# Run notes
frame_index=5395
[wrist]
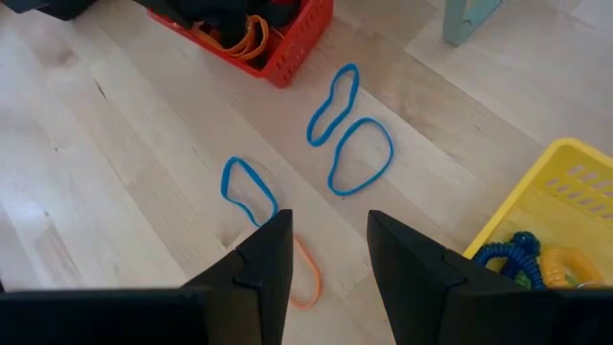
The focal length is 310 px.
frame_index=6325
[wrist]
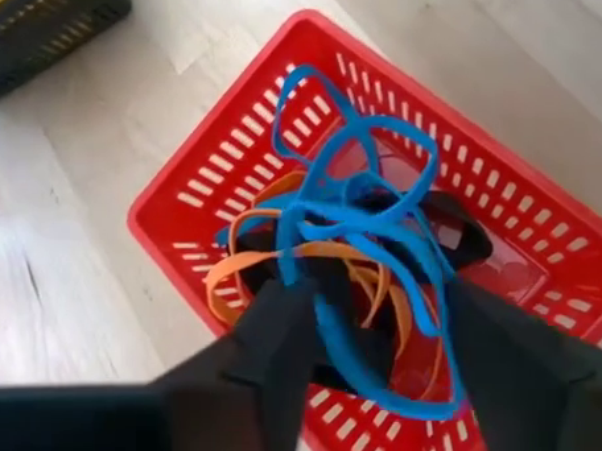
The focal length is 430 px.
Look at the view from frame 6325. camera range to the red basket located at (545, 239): 151 mm.
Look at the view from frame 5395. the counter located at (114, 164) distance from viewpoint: 337 mm.
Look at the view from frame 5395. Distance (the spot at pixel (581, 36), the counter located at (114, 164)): 441 mm.
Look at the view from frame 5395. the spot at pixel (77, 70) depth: 387 mm.
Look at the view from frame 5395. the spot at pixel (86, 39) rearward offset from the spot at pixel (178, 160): 78 mm.
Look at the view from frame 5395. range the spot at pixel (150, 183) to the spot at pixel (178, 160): 39 mm.
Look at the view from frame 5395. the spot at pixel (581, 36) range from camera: 234 mm.
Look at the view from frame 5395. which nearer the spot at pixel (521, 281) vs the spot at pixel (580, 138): The spot at pixel (521, 281).
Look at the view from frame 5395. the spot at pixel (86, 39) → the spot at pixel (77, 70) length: 42 mm.
